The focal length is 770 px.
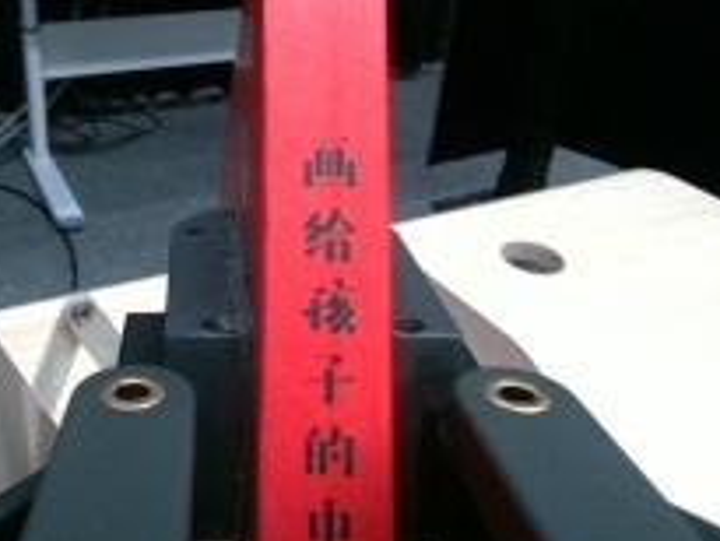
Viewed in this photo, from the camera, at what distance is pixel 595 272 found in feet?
2.14

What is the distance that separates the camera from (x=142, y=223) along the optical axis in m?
1.91

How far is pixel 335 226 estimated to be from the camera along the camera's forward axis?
0.242 ft

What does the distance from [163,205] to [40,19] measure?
635 millimetres

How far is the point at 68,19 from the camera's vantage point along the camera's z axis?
2004 millimetres

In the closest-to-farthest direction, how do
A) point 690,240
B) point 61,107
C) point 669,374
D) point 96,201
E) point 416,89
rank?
point 669,374, point 690,240, point 96,201, point 61,107, point 416,89

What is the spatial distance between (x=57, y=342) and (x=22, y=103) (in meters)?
2.27

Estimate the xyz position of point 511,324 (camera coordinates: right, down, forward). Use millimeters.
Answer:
(102, 38, 574)

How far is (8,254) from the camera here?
1.71m

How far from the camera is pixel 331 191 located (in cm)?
7.4

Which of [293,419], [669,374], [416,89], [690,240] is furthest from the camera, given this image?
[416,89]

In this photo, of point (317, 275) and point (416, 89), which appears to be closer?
point (317, 275)

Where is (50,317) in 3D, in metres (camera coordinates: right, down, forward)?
(-0.210, 0.033, 0.494)

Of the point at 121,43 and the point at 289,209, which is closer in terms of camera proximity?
the point at 289,209

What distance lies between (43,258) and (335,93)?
5.933 feet

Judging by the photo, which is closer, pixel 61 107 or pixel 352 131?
pixel 352 131

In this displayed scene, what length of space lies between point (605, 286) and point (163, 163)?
5.773 feet

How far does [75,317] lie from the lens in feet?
0.92

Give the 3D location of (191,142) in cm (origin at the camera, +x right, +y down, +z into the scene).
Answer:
(-52.9, -40.1, 232.4)

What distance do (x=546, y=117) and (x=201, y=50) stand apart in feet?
3.18

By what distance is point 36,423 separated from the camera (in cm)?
24.7

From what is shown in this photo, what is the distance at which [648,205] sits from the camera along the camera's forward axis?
764mm

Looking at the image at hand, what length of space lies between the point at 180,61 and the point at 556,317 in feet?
5.94
